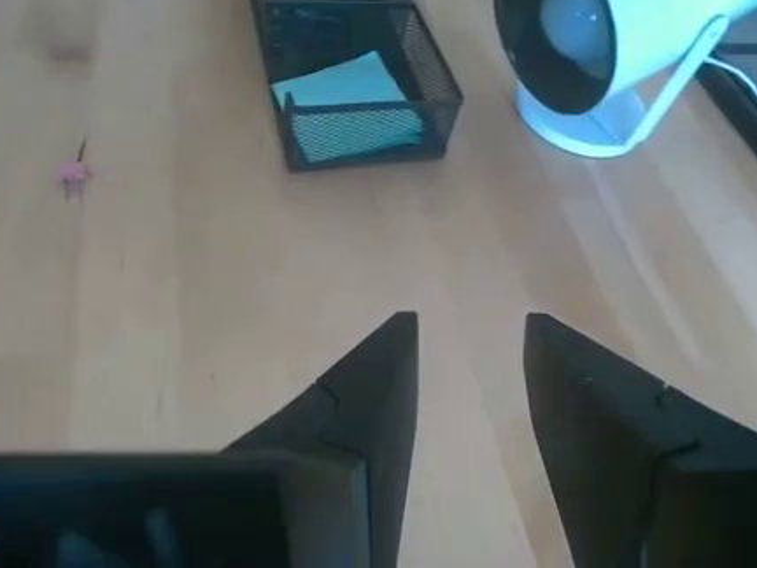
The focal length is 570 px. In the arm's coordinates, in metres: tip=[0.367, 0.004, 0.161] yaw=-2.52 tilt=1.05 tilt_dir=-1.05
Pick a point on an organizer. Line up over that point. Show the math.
Organizer: pixel (433, 85)
Where the gripper would land: (382, 541)
Error right in the picture: about 0.016 m
Error up in the picture: about 0.258 m
Picture right, in the arm's axes = (cos(yaw), sin(yaw)) = (cos(-2.52), sin(-2.52)) = (-0.813, -0.582)
Picture up, in the arm's axes = (-sin(yaw), cos(yaw)) = (0.582, -0.813)
Move = error right * picture right + error up * picture up = 0.016 * (-0.813, -0.582) + 0.258 * (0.582, -0.813) = (0.137, -0.219) m
New position = tip + move = (0.367, 0.004) + (0.137, -0.219) = (0.504, -0.215) m
Distance to move = sqrt(0.137^2 + (-0.219)^2) = 0.258 m
Lined up already (within 0.02 m)? 0.258 >= 0.02, so no
